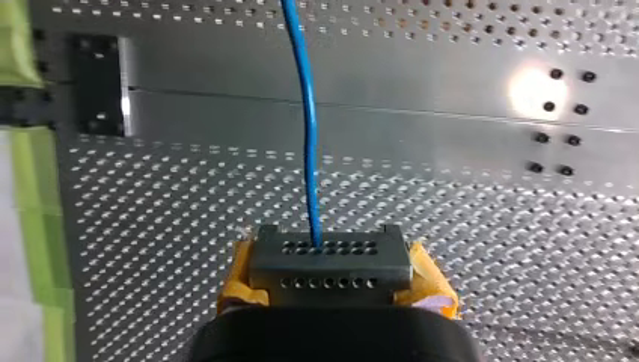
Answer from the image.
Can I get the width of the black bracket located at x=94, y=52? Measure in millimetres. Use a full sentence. The physical width of the black bracket located at x=94, y=52 comes out to 52 mm.
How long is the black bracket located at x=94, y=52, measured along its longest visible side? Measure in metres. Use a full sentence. The physical length of the black bracket located at x=94, y=52 comes to roughly 0.096 m.
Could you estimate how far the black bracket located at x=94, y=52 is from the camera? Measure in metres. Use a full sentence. The camera sees the black bracket located at x=94, y=52 at a depth of 0.448 m.
